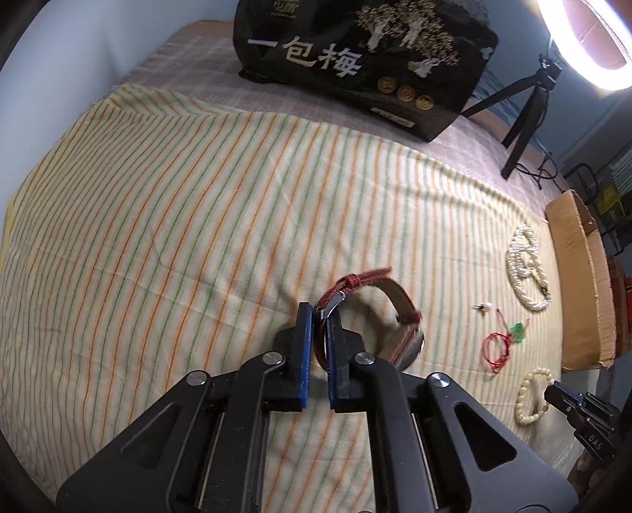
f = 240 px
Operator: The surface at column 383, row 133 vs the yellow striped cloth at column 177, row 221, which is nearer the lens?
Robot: The yellow striped cloth at column 177, row 221 is closest.
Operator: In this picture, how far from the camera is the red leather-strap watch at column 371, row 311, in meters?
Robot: Roughly 0.140 meters from the viewpoint.
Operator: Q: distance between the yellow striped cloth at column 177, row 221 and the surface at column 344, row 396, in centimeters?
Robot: My estimate is 13.0 centimeters.
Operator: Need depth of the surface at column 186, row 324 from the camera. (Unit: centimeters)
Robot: Somewhere near 11.3 centimeters.
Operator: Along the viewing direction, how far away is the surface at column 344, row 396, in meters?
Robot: Its depth is about 0.066 meters.
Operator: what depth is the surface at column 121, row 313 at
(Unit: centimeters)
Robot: It's about 10.4 centimeters away.
